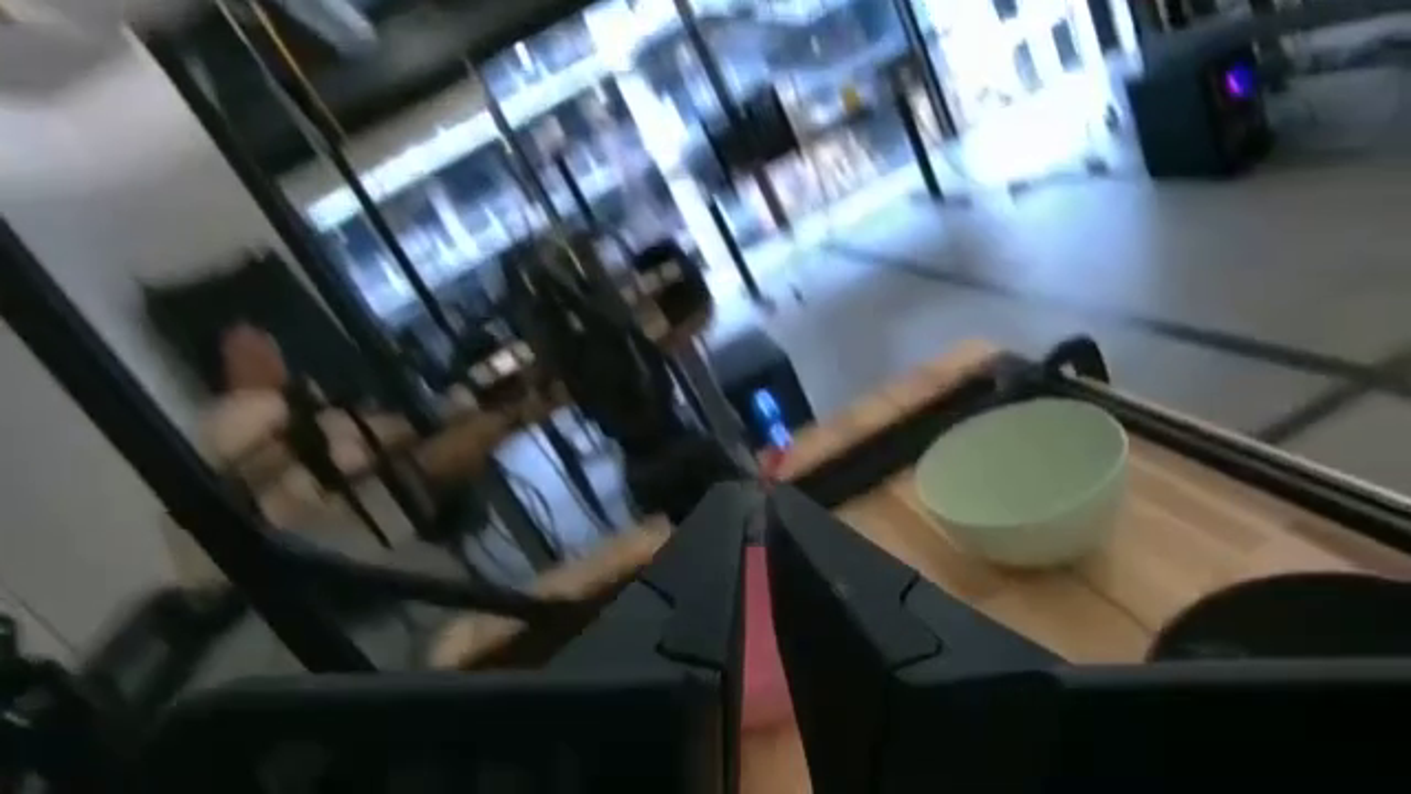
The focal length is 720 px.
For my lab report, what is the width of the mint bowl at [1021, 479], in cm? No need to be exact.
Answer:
15 cm
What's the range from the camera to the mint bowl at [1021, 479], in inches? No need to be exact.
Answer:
23 in
